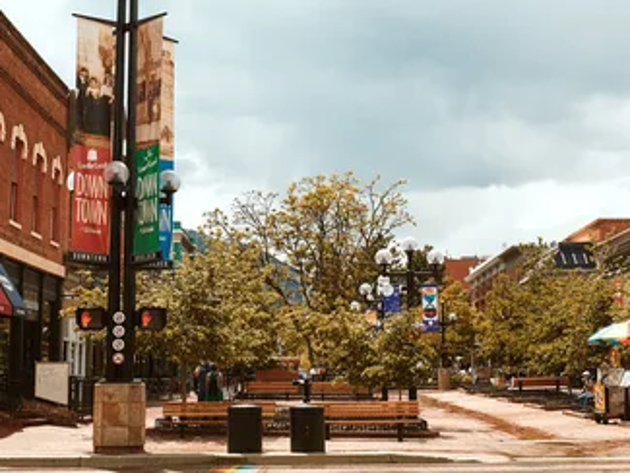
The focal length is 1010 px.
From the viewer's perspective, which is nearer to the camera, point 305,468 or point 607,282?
point 305,468

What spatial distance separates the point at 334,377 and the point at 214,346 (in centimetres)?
391

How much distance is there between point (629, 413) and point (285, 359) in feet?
88.2

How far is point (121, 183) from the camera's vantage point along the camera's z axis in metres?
18.3

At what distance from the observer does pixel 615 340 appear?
25707mm

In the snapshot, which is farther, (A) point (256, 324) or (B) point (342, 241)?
(B) point (342, 241)

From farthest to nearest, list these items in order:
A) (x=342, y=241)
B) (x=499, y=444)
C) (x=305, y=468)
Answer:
(x=342, y=241)
(x=499, y=444)
(x=305, y=468)

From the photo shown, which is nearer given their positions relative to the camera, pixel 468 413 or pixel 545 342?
pixel 468 413

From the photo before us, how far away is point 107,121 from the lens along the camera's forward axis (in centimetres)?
1947

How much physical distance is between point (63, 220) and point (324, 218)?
2097cm

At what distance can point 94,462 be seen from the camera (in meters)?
17.7

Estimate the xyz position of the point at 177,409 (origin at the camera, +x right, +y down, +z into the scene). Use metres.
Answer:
(-3.11, 3.92, 22.99)

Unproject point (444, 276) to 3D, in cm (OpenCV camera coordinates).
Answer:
(890, 272, 6968)

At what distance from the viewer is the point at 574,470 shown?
53.5ft

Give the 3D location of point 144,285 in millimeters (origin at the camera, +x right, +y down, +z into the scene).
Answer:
(-4214, 1219, 25074)

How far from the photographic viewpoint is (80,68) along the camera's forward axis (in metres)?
19.2

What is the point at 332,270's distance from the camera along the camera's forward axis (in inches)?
2127

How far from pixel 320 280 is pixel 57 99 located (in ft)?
72.7

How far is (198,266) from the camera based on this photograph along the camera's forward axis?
24.0 meters

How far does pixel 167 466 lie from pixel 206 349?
20.2 feet

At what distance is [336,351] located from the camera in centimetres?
2460

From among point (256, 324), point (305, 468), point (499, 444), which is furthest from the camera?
point (256, 324)

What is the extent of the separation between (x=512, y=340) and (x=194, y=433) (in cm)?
2395
